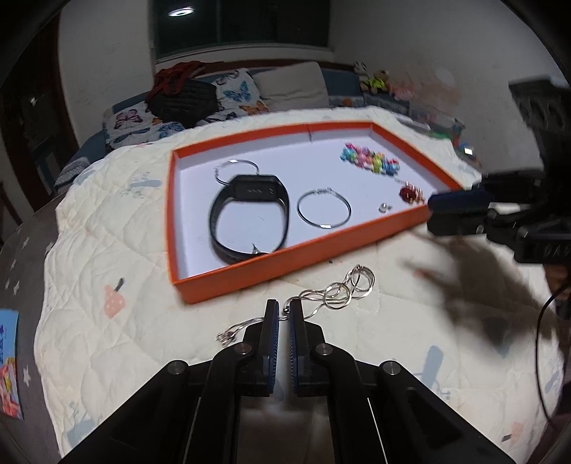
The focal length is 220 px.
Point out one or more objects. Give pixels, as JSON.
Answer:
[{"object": "silver chain", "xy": [335, 296]}]

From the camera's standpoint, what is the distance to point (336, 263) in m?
0.182

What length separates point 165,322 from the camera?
143 millimetres

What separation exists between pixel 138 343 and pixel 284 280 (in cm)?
12.9

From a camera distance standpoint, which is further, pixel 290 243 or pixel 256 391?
pixel 290 243

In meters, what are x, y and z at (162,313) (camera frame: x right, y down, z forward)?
(-0.096, 0.052, 0.147)

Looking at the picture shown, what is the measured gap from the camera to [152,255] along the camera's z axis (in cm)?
18.2

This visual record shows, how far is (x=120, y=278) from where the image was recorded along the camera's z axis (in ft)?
0.530

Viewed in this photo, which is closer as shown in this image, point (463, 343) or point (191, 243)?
point (463, 343)

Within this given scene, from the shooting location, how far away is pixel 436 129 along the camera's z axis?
133.4 centimetres

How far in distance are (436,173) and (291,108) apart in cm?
169.8

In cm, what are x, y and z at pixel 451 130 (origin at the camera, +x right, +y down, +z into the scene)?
(138.2, -97.2, 123.7)

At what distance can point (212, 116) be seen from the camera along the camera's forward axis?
1325mm

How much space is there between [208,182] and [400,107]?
2176 mm

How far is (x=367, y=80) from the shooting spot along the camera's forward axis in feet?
5.996

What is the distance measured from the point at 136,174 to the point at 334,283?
0.318 metres

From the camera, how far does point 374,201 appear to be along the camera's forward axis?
0.232m

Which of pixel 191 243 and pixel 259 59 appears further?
pixel 259 59
